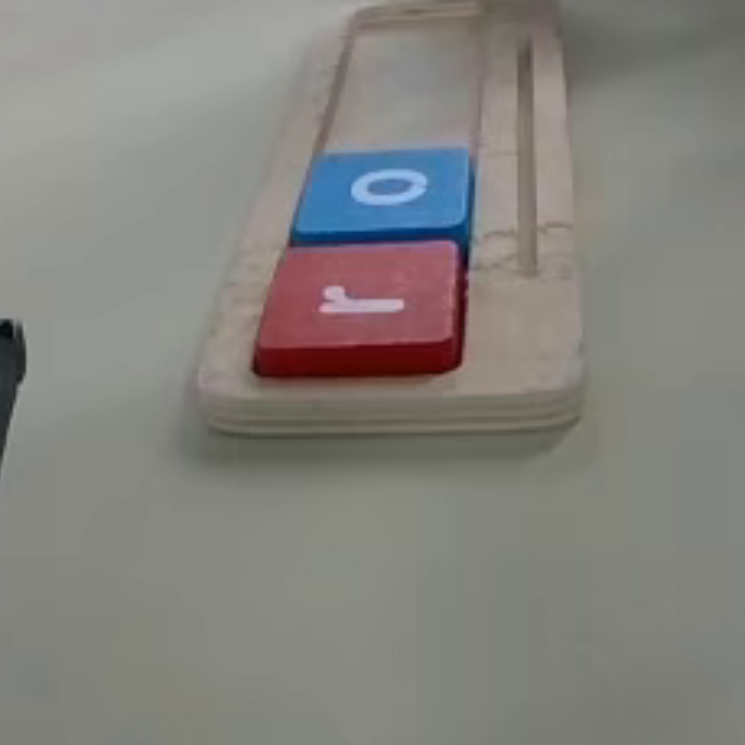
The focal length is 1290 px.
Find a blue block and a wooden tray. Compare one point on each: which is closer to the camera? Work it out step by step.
Blue block: at (369, 196), depth ≈ 24.9 cm
Wooden tray: at (447, 73), depth ≈ 31.4 cm
Comparison: 24.9 < 31.4
Answer: blue block
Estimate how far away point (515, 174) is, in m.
0.26
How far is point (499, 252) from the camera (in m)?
0.24
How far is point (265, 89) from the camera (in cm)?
33.8
